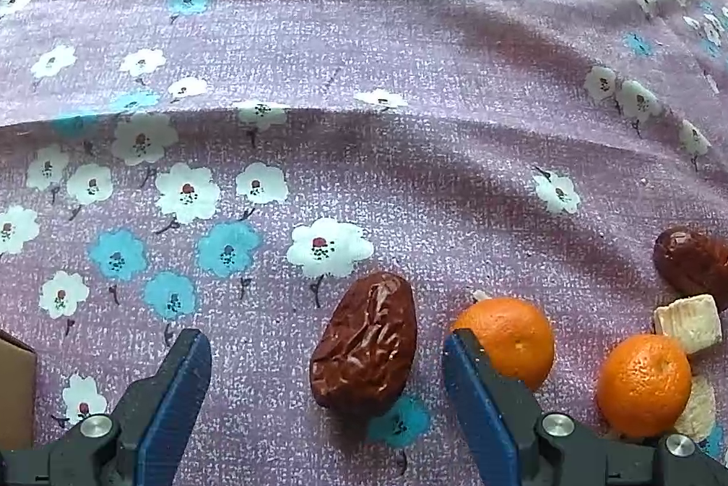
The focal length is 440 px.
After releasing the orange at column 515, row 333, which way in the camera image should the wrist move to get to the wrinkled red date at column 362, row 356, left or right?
left
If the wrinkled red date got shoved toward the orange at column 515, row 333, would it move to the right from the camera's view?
yes
